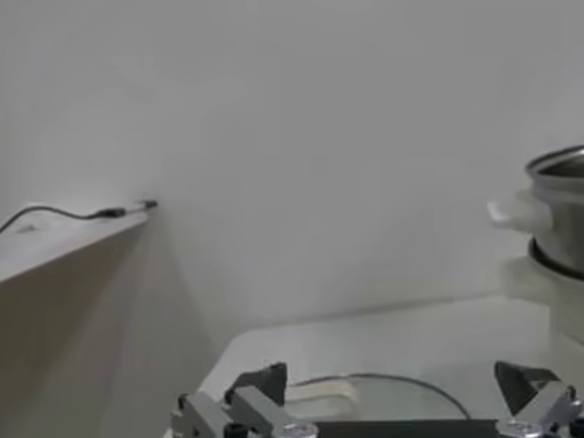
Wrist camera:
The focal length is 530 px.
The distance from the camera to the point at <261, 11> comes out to 74.3 cm.
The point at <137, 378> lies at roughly 90.2 cm from the camera.
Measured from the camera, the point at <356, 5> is 71.4 cm away.
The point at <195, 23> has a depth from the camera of 76.6 cm.
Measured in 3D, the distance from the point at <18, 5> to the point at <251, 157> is 39.2 cm.
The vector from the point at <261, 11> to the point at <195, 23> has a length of 9.4 cm.
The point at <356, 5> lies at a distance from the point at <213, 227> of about 37.8 cm.
